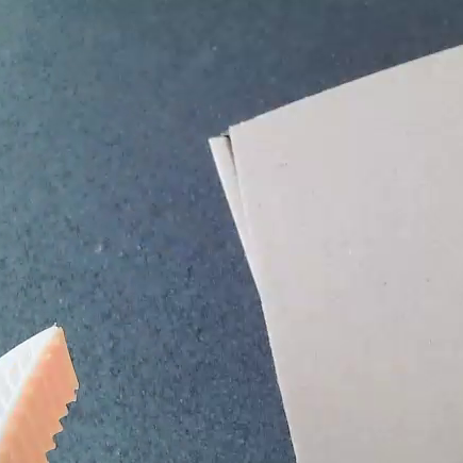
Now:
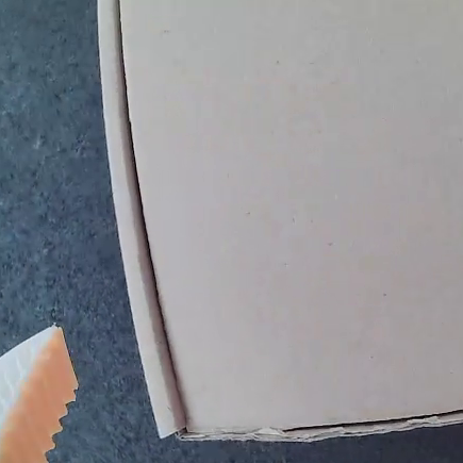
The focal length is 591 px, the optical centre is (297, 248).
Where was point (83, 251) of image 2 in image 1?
[149, 346]
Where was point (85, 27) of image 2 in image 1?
[136, 138]
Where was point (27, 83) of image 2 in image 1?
[80, 189]
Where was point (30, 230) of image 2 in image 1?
[93, 327]
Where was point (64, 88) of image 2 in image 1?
[120, 196]
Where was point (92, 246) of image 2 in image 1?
[158, 341]
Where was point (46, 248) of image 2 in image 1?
[111, 343]
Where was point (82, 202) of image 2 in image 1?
[146, 302]
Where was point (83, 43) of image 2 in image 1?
[136, 153]
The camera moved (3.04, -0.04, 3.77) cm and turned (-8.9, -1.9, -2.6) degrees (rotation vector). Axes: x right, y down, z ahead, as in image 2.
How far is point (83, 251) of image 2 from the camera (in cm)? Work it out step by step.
In image 1: (149, 346)
Lens distortion: too large to triangulate
Depth ~ 24.3 cm
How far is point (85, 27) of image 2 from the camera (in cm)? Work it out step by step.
In image 1: (136, 138)
Lens distortion: too large to triangulate
Depth ~ 24.5 cm
